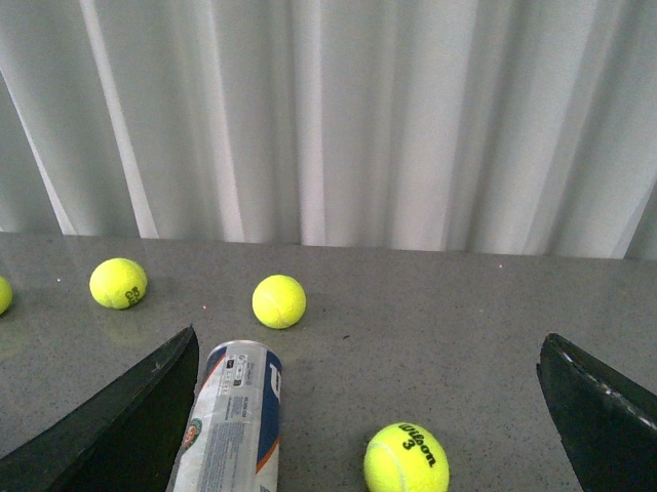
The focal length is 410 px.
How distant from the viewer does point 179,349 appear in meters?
0.09

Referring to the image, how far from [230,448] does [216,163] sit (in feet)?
1.58

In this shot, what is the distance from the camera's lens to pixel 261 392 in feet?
1.16

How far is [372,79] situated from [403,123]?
0.08 metres

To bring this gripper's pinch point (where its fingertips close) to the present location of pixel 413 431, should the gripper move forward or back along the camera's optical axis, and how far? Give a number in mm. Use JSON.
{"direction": "forward", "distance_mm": 235}

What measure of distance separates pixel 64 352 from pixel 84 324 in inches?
2.03

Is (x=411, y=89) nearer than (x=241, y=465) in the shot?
No

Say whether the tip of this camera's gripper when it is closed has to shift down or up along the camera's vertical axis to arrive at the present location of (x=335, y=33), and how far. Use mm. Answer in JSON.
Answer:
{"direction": "up", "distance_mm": 318}

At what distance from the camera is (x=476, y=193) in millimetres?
697

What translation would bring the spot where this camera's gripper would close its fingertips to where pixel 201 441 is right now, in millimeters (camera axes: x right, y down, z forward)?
(-103, 121, 204)

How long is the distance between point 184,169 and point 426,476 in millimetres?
592

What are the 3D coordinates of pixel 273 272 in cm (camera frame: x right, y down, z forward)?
(-8.8, 3.4, 64.9)

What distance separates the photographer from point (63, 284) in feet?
2.01

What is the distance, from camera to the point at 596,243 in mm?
701

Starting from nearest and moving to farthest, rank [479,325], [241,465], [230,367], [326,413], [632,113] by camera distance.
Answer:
[241,465]
[230,367]
[326,413]
[479,325]
[632,113]

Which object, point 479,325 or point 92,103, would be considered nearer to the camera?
point 479,325

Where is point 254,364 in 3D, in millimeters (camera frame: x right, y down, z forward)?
(-69, 104, 375)

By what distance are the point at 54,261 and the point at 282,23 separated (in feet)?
1.71

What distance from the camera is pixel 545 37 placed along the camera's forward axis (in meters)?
0.55

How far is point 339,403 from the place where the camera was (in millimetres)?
427

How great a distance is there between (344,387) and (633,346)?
373 millimetres

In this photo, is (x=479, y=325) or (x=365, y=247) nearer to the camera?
(x=479, y=325)

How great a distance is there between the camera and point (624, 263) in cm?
68.2

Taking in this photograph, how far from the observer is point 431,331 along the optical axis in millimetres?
528

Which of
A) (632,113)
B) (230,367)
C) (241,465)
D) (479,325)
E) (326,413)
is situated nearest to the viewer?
(241,465)

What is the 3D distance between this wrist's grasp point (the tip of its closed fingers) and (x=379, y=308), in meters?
0.48

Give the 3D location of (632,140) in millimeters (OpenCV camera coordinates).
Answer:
(456, -165, 607)
